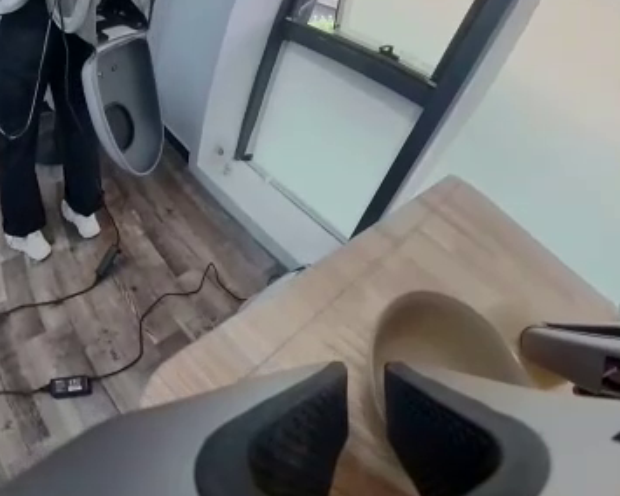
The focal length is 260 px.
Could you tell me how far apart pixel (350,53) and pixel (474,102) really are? About 548 mm.
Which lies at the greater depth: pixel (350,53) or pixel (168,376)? Pixel (350,53).
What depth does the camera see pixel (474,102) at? About 758 mm.
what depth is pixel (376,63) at About 869 mm.
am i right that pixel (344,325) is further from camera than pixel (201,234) Nope.
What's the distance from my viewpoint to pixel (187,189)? About 1333 mm.
